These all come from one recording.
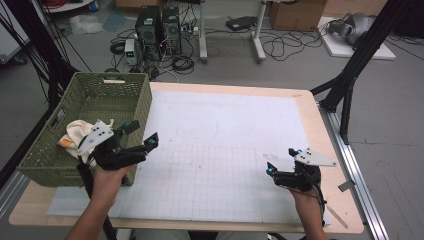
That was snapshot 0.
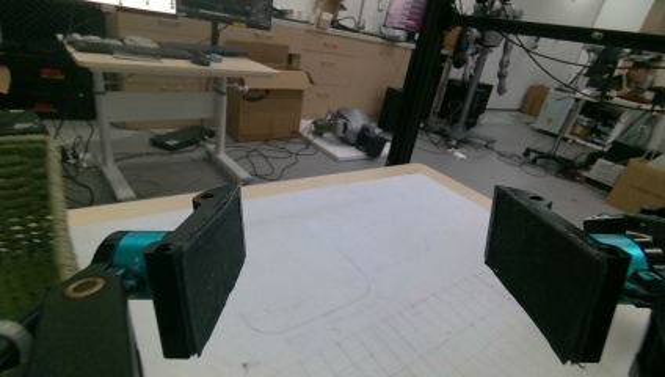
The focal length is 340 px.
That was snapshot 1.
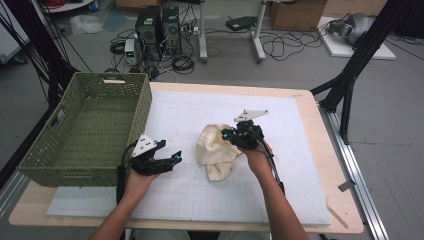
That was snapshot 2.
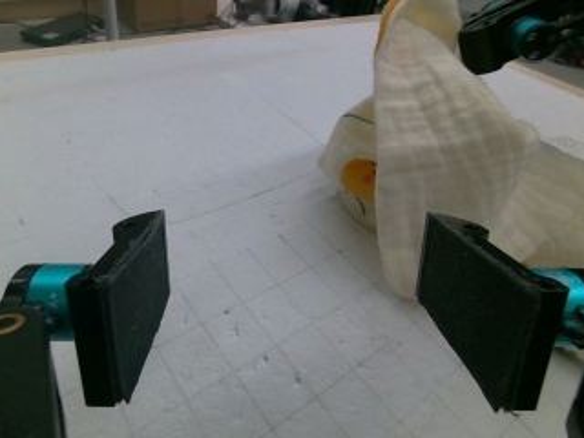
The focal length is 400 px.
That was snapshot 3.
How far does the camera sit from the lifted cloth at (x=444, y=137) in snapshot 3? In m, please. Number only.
0.16
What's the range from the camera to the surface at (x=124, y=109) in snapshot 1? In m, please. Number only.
1.66
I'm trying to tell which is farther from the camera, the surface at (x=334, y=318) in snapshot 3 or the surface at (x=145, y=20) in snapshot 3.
surface at (x=145, y=20) in snapshot 3
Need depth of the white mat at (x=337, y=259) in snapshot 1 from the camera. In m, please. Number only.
0.41
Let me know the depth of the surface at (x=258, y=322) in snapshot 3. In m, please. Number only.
0.16
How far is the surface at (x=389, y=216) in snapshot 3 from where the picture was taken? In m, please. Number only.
0.17
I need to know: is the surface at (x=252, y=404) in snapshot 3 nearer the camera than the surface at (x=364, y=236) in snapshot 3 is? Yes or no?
Yes.
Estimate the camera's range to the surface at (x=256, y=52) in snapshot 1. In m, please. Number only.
2.54
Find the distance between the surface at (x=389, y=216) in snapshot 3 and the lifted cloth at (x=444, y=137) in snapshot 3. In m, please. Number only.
0.04
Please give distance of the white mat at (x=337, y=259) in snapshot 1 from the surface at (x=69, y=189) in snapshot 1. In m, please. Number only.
1.70
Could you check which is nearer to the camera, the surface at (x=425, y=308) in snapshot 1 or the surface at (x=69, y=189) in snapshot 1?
surface at (x=425, y=308) in snapshot 1
